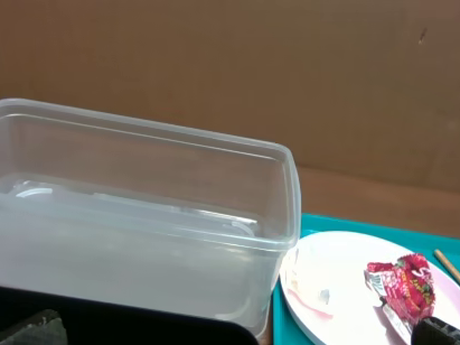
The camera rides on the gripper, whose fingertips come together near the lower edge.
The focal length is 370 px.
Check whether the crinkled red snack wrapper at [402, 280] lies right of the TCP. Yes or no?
Yes.
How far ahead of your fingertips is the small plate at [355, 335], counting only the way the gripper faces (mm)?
Estimated 157 mm.
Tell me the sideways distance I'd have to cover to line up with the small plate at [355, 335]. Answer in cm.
9.8 cm to the right, more or less.
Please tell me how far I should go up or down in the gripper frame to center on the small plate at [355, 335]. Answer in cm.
The up/down offset of the small plate at [355, 335] from the tool axis, in the gripper's frame, is 16.5 cm down.
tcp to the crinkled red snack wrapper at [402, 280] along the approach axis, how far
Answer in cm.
20.4 cm or so.
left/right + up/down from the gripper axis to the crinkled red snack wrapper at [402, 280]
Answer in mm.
Move 152 mm to the right and 143 mm down.
